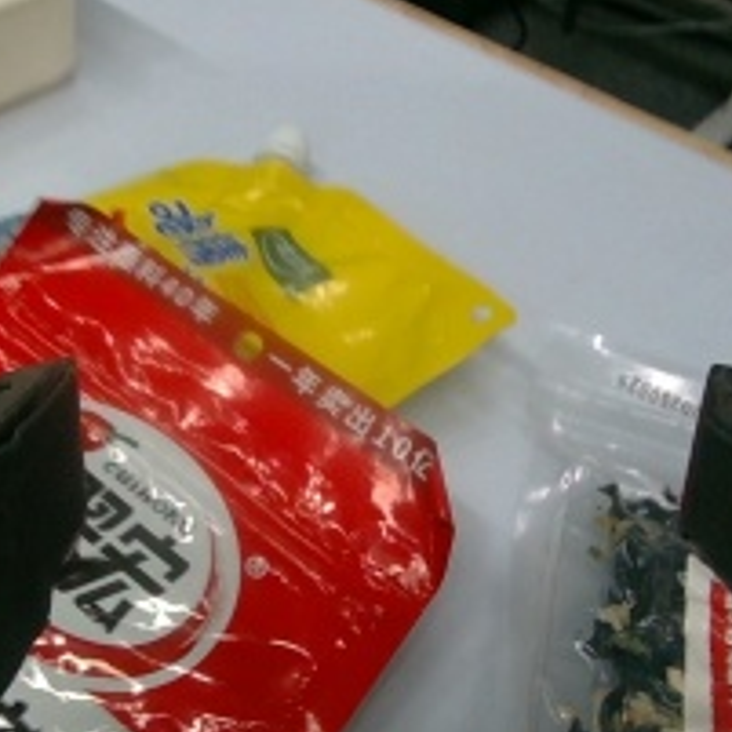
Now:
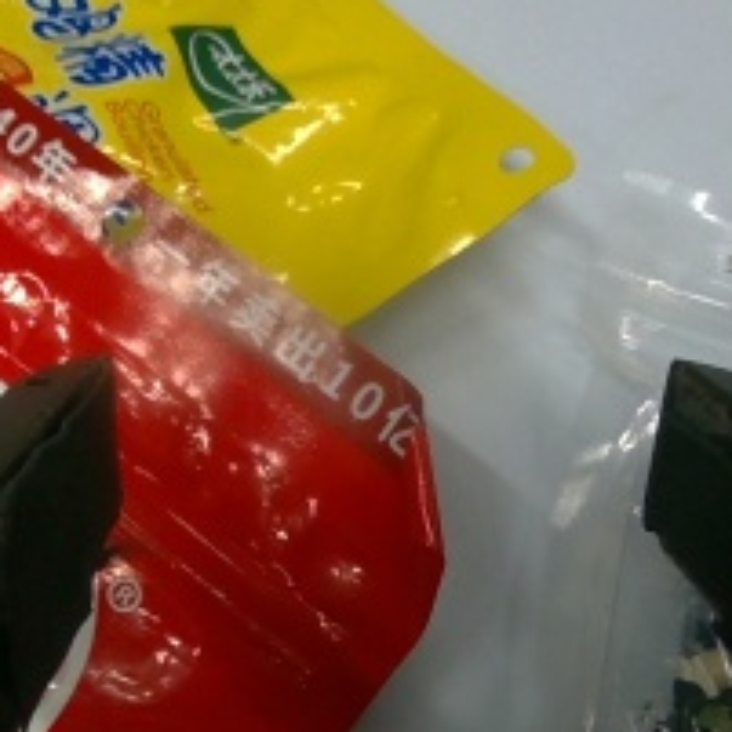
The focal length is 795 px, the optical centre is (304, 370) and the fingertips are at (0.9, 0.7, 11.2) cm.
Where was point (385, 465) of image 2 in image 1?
[415, 486]
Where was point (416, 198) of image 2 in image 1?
[418, 338]
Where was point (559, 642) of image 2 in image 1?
[523, 615]
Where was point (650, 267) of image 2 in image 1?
[569, 384]
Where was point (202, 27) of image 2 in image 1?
[269, 228]
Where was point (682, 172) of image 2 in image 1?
[586, 324]
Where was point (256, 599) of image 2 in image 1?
[338, 566]
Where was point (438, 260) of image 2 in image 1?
[435, 375]
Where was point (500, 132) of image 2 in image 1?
[469, 298]
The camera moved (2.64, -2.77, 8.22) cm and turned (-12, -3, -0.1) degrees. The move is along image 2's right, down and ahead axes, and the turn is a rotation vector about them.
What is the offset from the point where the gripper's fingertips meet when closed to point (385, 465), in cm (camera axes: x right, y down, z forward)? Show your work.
Same point in image 1: (415, 486)
Lens distortion: small
With the camera's turn undone = (415, 486) rotated by (12, 3, 0.1) degrees = (457, 319)
Shift in y = 319 − 465 = -146 px
Pixels from centre = 319 − 370 = -51 px
Depth = (focal length × move down − pixels from centre × move ahead) / shift = (795 × (-2.77) − (-51) × 8.22) / (-146) = (-2202.15 − (-419.22)) / (-146) = -1782.93 / (-146) = 12.2 cm
Right of the camera = (x − centre x) × depth / focal length = (385 − 304) × 12.2 / 795 = 1.2 cm
Down from the camera = (y − centre y) × depth / focal length = (465 − 370) × 12.2 / 795 = 1.5 cm
From the fingertips = (right, down, depth) − fingertips = (1.2, 1.5, 12.2) − (0.9, 0.7, 11.2) = (0.3, 0.8, 1.0) cm
If I closed now, would that point be between the fingertips? maybe
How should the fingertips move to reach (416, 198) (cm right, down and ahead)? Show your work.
Same point in image 1: (418, 338)
Lens distortion: small
With the camera's turn undone = (418, 338) rotated by (12, 3, 0.1) degrees = (465, 166)
Shift in x = 465 − 416 = 49 px
Pixels from centre = 465 − 304 = 161 px
Depth = (focal length × move right − pixels from centre × move ahead) / shift = (795 × 2.64 − 161 × 8.22) / 49 = (2098.8 − 1323.42) / 49 = 775.38 / 49 = 15.8 cm
Right of the camera = (x − centre x) × depth / focal length = (416 − 304) × 15.8 / 795 = 2.2 cm
Down from the camera = (y − centre y) × depth / focal length = (198 − 370) × 15.8 / 795 = -3.4 cm
From the fingertips = (right, down, depth) − fingertips = (2.2, -3.4, 15.8) − (0.9, 0.7, 11.2) = (1.3, -4.1, 4.6) cm
If I closed now, would that point be between the fingertips? no
